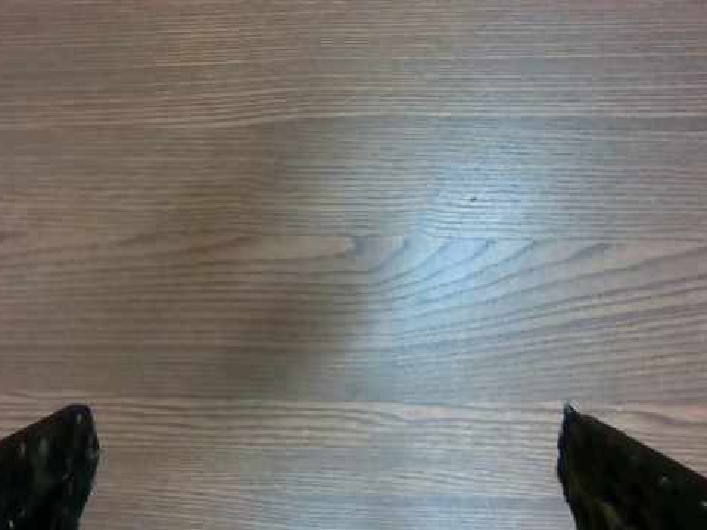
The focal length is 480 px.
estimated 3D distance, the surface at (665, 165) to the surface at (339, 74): 9.8 inches
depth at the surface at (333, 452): 14.1 inches
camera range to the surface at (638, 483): 2.9 inches
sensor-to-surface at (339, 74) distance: 13.8 inches
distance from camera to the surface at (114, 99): 13.7 inches
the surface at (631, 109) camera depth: 14.0 inches
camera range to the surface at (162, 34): 13.7 inches
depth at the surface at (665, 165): 14.1 inches
